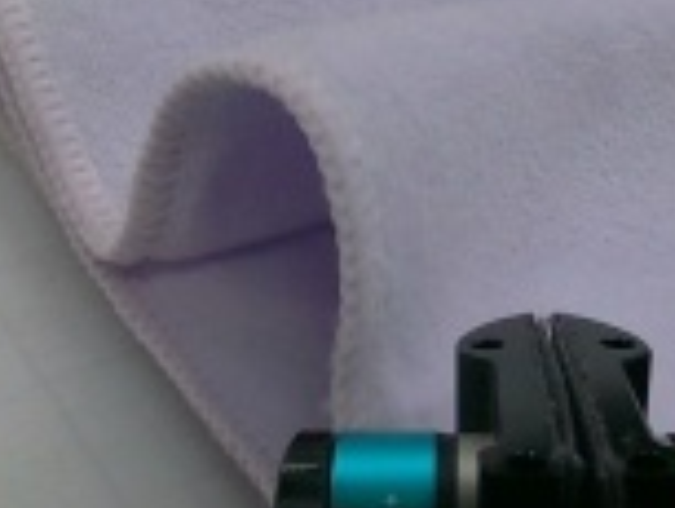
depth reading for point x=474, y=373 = 9.4cm
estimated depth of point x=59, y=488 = 13.1cm
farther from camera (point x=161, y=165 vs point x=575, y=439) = Point x=161, y=165
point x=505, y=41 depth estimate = 15.1cm
